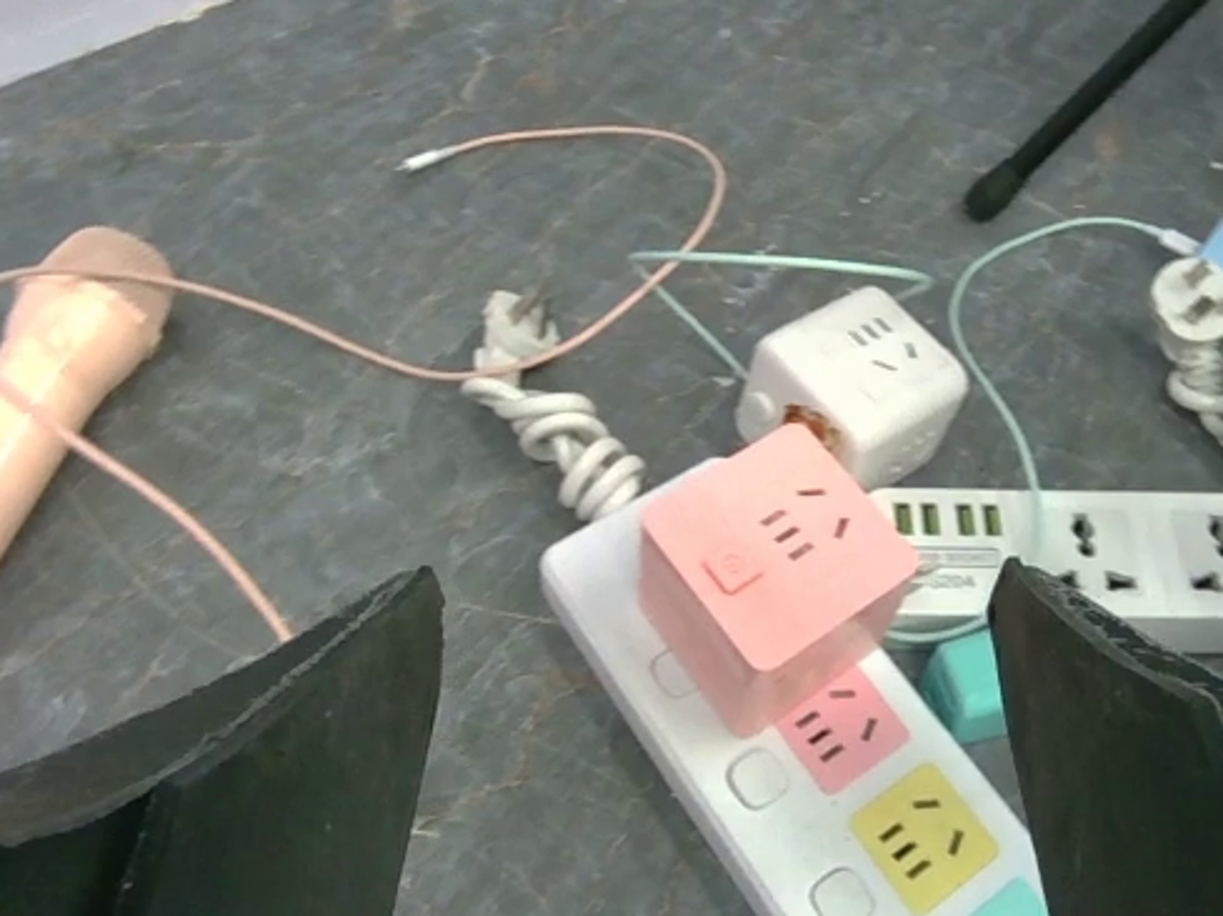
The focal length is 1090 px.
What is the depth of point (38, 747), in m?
0.344
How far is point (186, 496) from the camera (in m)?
0.394
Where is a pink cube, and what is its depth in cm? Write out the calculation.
Position in the image: (781, 559)
Endpoints: (669, 644), (869, 498)
Size in pixels = √((869 - 669)² + (644 - 498)²) = 248 px
Actual size ≈ 7.5 cm
Distance = focal length × actual size / size in pixels = 1090 × 7.5 / 248 = 33.0 cm
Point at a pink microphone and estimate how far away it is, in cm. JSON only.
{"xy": [81, 331], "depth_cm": 38.1}
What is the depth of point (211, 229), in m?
0.461
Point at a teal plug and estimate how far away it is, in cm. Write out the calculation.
Position in the image: (964, 697)
Endpoints: (952, 639), (969, 740)
Size in pixels = √((969 - 952)² + (740 - 639)²) = 102 px
Actual size ≈ 3.4 cm
Distance = focal length × actual size / size in pixels = 1090 × 3.4 / 102 = 36.3 cm
